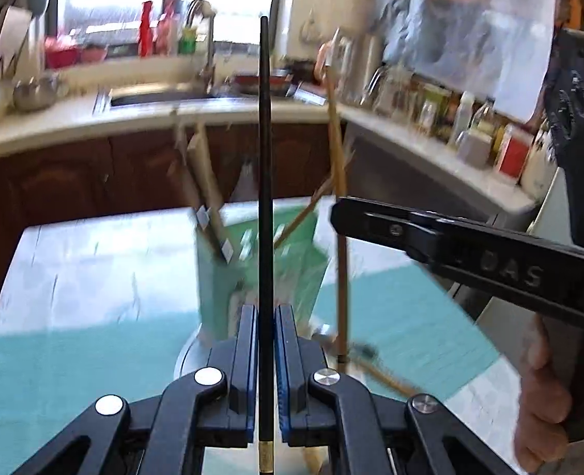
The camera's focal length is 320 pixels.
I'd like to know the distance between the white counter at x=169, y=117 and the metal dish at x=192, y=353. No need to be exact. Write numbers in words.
sixty-nine centimetres
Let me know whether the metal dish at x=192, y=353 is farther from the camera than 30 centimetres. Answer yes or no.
yes
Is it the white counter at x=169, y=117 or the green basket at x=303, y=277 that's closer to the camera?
the green basket
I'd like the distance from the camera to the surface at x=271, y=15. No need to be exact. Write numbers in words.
one hundred thirty-eight centimetres
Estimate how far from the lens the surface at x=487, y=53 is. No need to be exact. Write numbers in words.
eighty-four centimetres
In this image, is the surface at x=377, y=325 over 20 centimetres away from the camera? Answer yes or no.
yes
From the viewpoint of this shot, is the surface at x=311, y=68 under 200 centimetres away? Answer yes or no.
yes
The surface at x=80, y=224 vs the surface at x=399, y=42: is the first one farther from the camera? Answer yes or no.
no
